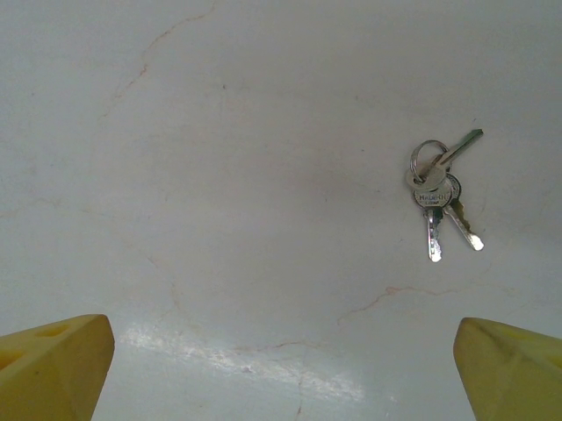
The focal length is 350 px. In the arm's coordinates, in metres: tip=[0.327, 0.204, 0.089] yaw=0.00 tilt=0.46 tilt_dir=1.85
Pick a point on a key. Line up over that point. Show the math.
Key: at (453, 210)
Spot straight below the gripper: (303, 275)
Offset right in the picture ≈ 0.067 m
Offset up in the picture ≈ 0.033 m
Picture right, in the arm's axes = (cos(yaw), sin(yaw)) = (cos(0.00), sin(0.00)) = (1.000, 0.000)
Picture up, in the arm's axes = (-sin(yaw), cos(yaw)) = (0.000, 1.000)
Move = offset right × picture right + offset up × picture up = 0.067 × (1.000, 0.000) + 0.033 × (0.000, 1.000) = (0.067, 0.033) m
Goal = tip + move = (0.327, 0.204) + (0.067, 0.033) = (0.394, 0.237) m
Distance to move = √(0.067² + 0.033²) = 0.075 m
Already lined up (within 0.02 m)? 0.075 ≥ 0.02, so no
